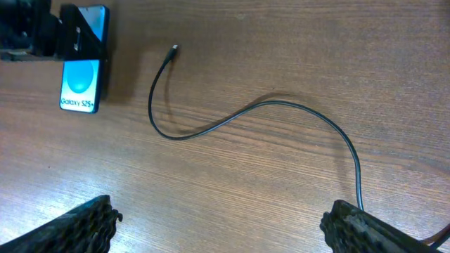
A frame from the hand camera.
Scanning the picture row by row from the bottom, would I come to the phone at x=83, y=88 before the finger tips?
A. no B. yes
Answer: A
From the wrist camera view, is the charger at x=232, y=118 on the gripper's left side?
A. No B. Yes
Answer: A
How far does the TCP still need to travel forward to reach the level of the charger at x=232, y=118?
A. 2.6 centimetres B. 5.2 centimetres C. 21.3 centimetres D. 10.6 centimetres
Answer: C
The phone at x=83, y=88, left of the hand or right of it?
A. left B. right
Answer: A
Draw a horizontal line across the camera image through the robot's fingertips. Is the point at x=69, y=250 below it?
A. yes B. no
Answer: A
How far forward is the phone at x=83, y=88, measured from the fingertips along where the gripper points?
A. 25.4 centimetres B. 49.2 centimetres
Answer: A
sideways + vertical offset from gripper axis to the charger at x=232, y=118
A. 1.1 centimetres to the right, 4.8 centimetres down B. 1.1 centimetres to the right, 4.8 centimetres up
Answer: A
